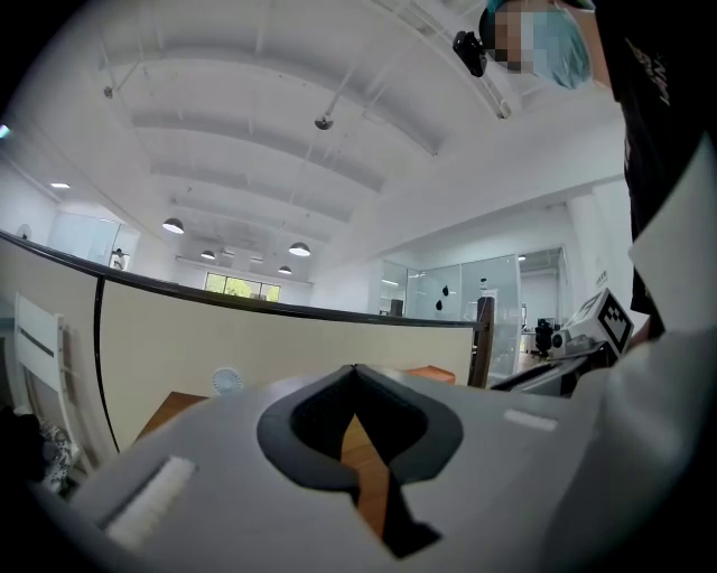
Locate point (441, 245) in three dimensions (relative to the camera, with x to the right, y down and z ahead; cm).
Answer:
(218.2, -96.7, 395.2)

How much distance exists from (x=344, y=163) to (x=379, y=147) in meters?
0.770

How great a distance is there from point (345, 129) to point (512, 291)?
411.5cm

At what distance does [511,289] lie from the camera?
2562 millimetres

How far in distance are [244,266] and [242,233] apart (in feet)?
3.701

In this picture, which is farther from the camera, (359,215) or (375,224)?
(359,215)

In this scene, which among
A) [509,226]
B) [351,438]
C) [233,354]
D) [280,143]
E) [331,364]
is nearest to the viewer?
[351,438]

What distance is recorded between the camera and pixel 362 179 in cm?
319.1

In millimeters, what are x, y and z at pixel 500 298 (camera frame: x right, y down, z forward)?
(2846, 287, 2732)

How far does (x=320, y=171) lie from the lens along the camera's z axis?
9.903ft

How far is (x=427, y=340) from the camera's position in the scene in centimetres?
75.8

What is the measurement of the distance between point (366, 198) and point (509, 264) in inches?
133.94

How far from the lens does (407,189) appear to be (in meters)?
2.722

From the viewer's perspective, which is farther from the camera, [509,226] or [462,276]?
[462,276]

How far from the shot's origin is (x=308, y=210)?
4.032 metres

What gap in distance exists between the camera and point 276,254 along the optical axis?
5513 millimetres

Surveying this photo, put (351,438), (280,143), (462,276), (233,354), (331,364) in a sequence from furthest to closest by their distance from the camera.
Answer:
(462,276) → (280,143) → (331,364) → (233,354) → (351,438)

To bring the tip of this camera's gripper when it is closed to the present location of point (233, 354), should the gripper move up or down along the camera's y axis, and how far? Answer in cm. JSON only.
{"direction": "down", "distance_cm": 13.4}

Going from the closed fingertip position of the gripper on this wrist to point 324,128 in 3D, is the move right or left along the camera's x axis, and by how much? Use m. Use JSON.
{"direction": "left", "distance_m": 0.344}

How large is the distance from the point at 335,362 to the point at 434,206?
8.053ft

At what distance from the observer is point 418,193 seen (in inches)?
97.28

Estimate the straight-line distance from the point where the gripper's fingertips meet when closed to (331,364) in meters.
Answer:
0.453

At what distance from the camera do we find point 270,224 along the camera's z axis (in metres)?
4.496

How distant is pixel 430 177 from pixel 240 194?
4.128 m

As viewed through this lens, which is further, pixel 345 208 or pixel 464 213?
pixel 345 208

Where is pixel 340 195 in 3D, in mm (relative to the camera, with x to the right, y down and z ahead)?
(-366, -2087, 3703)

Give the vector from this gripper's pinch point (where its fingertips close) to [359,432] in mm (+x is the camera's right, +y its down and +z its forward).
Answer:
(0, 303, 217)
